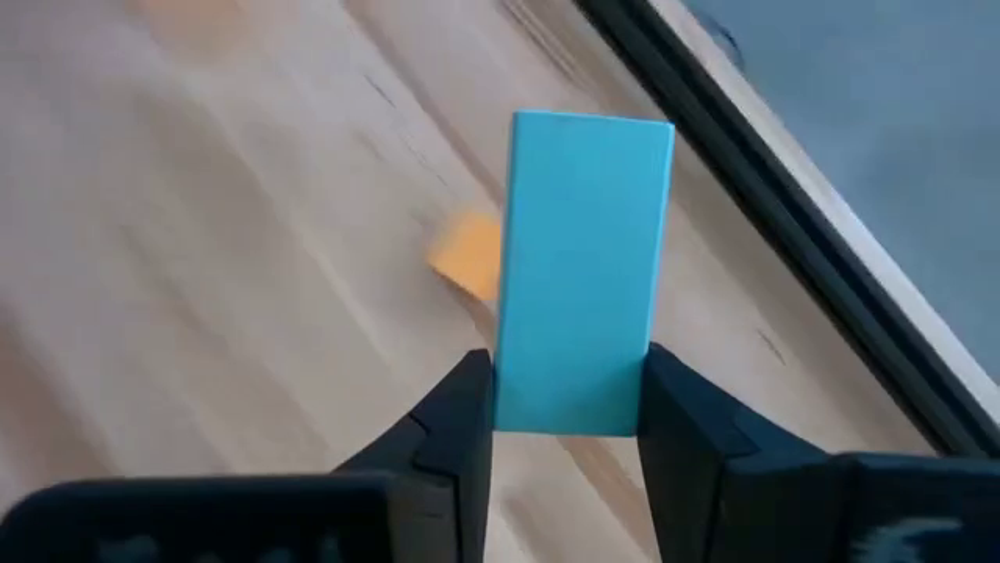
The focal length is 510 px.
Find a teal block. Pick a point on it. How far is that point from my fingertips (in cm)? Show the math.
Where the fingertips would meet: at (557, 370), depth ~ 10.9 cm
Teal block: at (588, 158), depth ~ 8.3 cm
Ahead = object depth - fingertip depth = 8.3 - 10.9 = -2.6 cm
Right of the fingertips ~ 0.2 cm
Down from the fingertips ~ -3.9 cm
Straight-line distance = sqrt(ahead**2 + right**2 + down**2) = sqrt((-2.6)**2 + 0.2**2 + (-3.9)**2) = 4.7 cm
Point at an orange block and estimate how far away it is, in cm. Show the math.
Position in the image: (463, 257)
Edges: (457, 283), (497, 221)
Size in pixels = sqrt((497 - 457)**2 + (283 - 221)**2) = 74 px
Real size ~ 3.1 cm
Depth = focal length * real size / size in pixels = 510 * 3.1 / 74 = 21.4 cm
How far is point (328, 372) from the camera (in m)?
0.241
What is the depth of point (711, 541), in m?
0.061
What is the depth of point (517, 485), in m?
0.238
